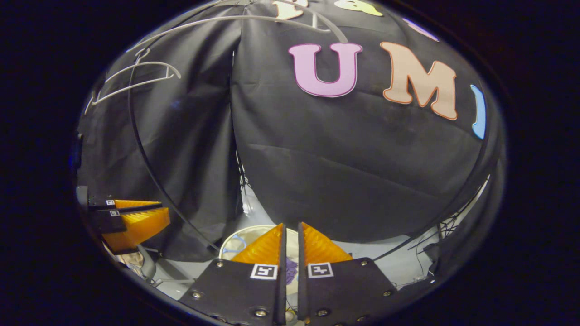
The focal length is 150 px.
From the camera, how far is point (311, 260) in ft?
0.253

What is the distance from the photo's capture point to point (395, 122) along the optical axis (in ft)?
1.288

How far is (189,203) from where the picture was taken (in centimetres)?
63.4

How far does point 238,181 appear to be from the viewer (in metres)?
0.901

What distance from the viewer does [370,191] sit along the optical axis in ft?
1.844

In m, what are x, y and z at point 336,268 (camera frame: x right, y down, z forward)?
(0.026, 0.066, 0.060)

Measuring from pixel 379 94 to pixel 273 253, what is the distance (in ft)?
1.831

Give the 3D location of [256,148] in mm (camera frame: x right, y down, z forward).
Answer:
(-177, -106, 717)

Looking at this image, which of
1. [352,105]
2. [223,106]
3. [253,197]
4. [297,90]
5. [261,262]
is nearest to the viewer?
[261,262]

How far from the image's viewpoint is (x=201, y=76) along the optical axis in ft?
1.395

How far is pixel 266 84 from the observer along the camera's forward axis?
53.3 cm

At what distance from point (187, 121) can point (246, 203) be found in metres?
0.895

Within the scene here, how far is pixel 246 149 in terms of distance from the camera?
29.31 inches

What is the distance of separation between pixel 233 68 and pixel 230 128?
1.251 feet

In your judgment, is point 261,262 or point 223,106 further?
point 223,106

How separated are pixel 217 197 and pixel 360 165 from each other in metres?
0.777

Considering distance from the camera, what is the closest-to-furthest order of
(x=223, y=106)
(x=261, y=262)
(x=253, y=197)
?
(x=261, y=262) → (x=223, y=106) → (x=253, y=197)

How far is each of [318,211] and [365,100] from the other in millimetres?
654

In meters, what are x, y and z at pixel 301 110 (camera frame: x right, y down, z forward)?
(0.042, -0.256, 0.537)

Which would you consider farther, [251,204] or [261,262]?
[251,204]

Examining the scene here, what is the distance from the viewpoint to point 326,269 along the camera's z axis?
0.060 meters

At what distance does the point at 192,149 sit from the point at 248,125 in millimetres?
310

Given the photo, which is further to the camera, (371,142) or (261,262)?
(371,142)
